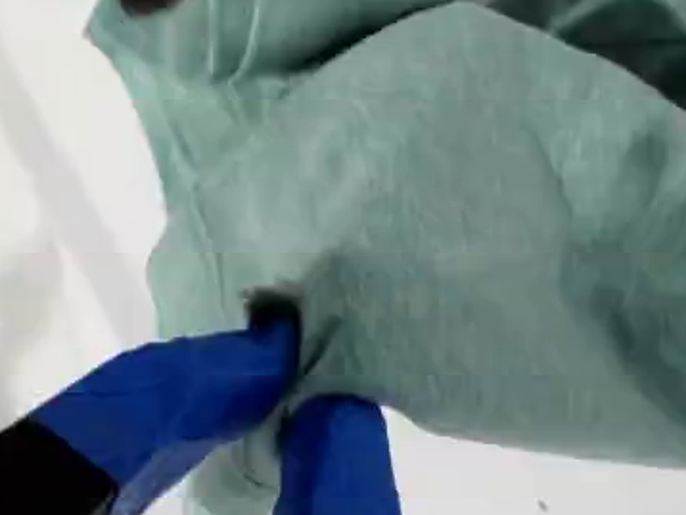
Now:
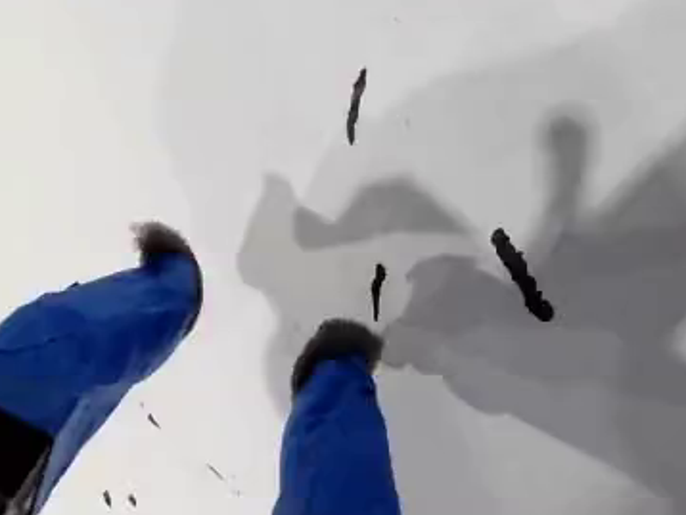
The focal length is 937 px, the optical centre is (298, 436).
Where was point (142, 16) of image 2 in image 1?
out of view
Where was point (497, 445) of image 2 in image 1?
out of view
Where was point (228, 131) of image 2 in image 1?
out of view
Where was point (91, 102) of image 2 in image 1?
out of view
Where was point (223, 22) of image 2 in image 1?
out of view
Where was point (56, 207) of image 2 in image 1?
out of view
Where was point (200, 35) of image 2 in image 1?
out of view
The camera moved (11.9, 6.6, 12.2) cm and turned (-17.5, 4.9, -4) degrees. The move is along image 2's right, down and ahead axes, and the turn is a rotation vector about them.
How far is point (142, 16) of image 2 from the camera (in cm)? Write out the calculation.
In image 1: out of view, so can't triangulate
Estimated depth ≈ 18.0 cm
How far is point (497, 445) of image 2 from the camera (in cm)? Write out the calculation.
In image 1: out of view, so can't triangulate
Estimated depth ≈ 15.7 cm
